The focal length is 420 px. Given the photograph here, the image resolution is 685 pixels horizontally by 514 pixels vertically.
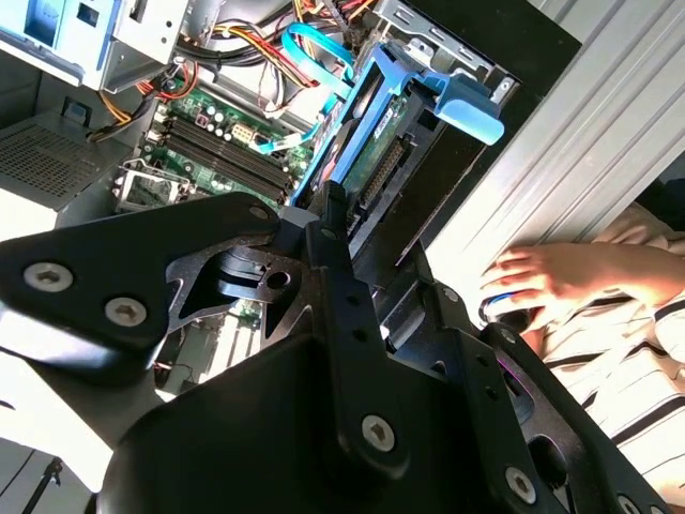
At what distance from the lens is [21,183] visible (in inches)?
12.66

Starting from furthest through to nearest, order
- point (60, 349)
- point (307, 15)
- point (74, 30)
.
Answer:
point (307, 15) > point (74, 30) > point (60, 349)

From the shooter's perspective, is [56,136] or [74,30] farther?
[56,136]

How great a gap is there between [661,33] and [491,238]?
10.20 inches

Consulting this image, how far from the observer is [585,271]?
19.72 inches

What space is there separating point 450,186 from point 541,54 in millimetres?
178

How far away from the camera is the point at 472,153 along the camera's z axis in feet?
0.424

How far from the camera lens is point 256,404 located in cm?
6.7

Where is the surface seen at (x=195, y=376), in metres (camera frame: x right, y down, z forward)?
(-0.152, 0.126, 0.438)

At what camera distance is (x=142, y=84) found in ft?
1.195

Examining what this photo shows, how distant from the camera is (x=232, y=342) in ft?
1.722

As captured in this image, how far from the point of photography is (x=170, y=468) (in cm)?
5.3

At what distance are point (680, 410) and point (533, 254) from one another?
32.1 cm

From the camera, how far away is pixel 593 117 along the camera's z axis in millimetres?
449

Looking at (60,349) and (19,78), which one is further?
(19,78)

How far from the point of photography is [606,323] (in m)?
0.637

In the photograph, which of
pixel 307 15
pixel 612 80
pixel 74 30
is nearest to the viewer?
pixel 74 30

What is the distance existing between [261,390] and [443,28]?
0.249 m

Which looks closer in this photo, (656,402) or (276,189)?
(276,189)

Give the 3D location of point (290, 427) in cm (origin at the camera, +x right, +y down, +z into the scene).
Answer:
(-0.8, 2.7, 6.6)

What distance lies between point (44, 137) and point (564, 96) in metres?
0.509

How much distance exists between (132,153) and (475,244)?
0.409 m

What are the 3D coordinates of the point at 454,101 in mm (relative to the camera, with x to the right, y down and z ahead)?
(31, -43, 117)
